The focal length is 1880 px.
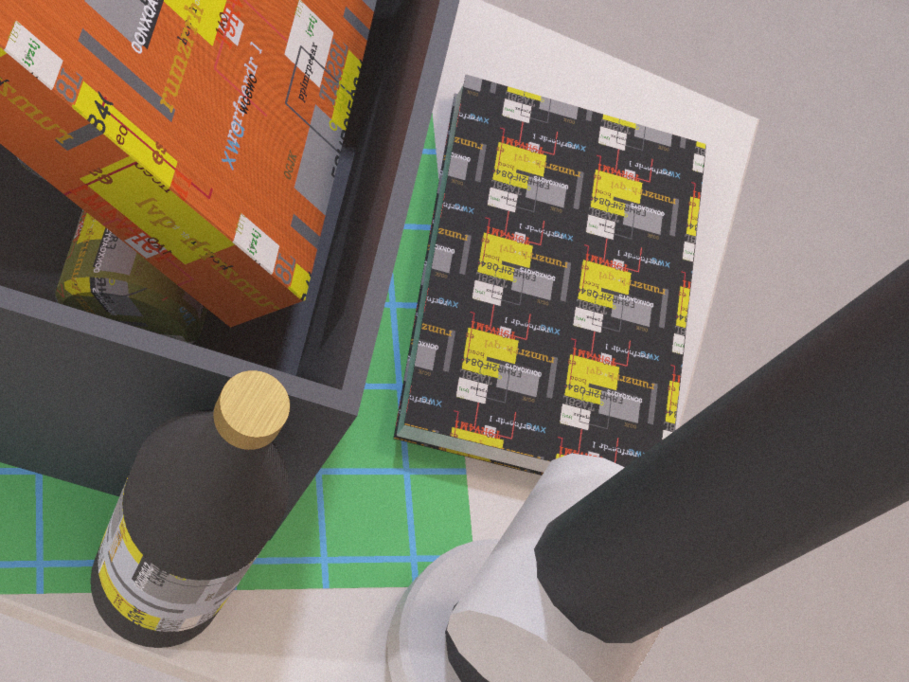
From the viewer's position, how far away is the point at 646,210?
1.220m

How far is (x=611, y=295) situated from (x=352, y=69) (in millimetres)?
237

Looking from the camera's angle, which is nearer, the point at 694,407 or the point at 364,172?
the point at 364,172

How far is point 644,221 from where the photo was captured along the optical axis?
1.217 m

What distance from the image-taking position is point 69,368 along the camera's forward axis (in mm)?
921

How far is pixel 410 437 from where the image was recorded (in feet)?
3.740

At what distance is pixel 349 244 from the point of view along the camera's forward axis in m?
1.066

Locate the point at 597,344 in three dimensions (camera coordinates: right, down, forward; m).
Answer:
(0.089, 0.002, 1.174)

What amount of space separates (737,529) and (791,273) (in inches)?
60.63

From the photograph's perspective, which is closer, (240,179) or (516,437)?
(240,179)

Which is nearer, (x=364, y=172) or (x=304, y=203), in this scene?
(x=304, y=203)

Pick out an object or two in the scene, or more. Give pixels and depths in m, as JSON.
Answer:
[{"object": "book", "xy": [552, 284], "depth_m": 1.181}]

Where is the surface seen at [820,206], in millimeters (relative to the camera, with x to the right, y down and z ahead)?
(448, -164, 2302)

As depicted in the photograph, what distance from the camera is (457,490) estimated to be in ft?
3.742

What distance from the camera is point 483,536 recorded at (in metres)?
1.134

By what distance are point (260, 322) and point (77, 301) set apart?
0.416 feet

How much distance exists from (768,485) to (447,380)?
1.445ft

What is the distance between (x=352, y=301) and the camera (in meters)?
0.969
